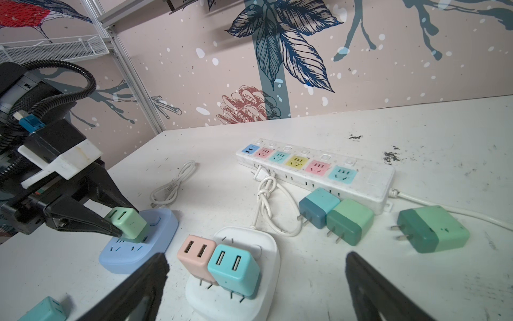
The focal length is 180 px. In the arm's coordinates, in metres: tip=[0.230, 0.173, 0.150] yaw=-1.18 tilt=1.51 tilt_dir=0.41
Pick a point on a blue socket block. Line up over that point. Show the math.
Blue socket block: pixel (319, 202)
Going straight down, the gripper lands: below the image
Gap right in the image ≈ 0.068 m
Gap up in the image ≈ 0.137 m
Image right, in the arm's axes = (cos(yaw), sin(yaw)) = (cos(-1.18), sin(-1.18)) = (0.381, -0.925)
Image up, in the arm's axes = (-sin(yaw), cos(yaw)) = (0.925, 0.381)
Move = gap right × image right + gap up × image up = 0.068 × (0.381, -0.925) + 0.137 × (0.925, 0.381) = (0.153, -0.011) m
New position = tip + move = (0.230, 0.173) + (0.153, -0.011) = (0.383, 0.162) m
Distance to move = √(0.153² + (-0.011)²) = 0.153 m
Already lined up (within 0.02 m)? 0.153 ≥ 0.02, so no
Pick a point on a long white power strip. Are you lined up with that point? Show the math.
Long white power strip: pixel (355, 178)
Going straight down, the gripper lands: below the image
Gap right in the image ≈ 0.131 m
Gap up in the image ≈ 0.162 m
Image right, in the arm's axes = (cos(yaw), sin(yaw)) = (cos(-1.18), sin(-1.18)) = (0.381, -0.925)
Image up, in the arm's axes = (-sin(yaw), cos(yaw)) = (0.925, 0.381)
Move = gap right × image right + gap up × image up = 0.131 × (0.381, -0.925) + 0.162 × (0.925, 0.381) = (0.200, -0.059) m
New position = tip + move = (0.230, 0.173) + (0.200, -0.059) = (0.430, 0.114) m
Distance to move = √(0.200² + (-0.059)²) = 0.209 m
Lined up (within 0.02 m)? 0.209 ≥ 0.02, so no
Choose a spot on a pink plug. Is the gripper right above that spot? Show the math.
Pink plug: pixel (196, 250)
Going straight down, the gripper lands: below the image
Gap right in the image ≈ -0.078 m
Gap up in the image ≈ 0.060 m
Image right, in the arm's axes = (cos(yaw), sin(yaw)) = (cos(-1.18), sin(-1.18)) = (0.381, -0.925)
Image up, in the arm's axes = (-sin(yaw), cos(yaw)) = (0.925, 0.381)
Move = gap right × image right + gap up × image up = -0.078 × (0.381, -0.925) + 0.060 × (0.925, 0.381) = (0.026, 0.095) m
New position = tip + move = (0.230, 0.173) + (0.026, 0.095) = (0.256, 0.268) m
Distance to move = √(0.026² + 0.095²) = 0.098 m
Lined up (within 0.02 m)? 0.098 ≥ 0.02, so no
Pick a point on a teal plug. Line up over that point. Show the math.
Teal plug: pixel (49, 311)
Going straight down, the gripper lands: below the image
Gap right in the image ≈ -0.302 m
Gap up in the image ≈ 0.052 m
Image right, in the arm's axes = (cos(yaw), sin(yaw)) = (cos(-1.18), sin(-1.18)) = (0.381, -0.925)
Image up, in the arm's axes = (-sin(yaw), cos(yaw)) = (0.925, 0.381)
Move = gap right × image right + gap up × image up = -0.302 × (0.381, -0.925) + 0.052 × (0.925, 0.381) = (-0.067, 0.299) m
New position = tip + move = (0.230, 0.173) + (-0.067, 0.299) = (0.163, 0.472) m
Distance to move = √((-0.067)² + 0.299²) = 0.306 m
Already lined up (within 0.02 m)? 0.306 ≥ 0.02, so no
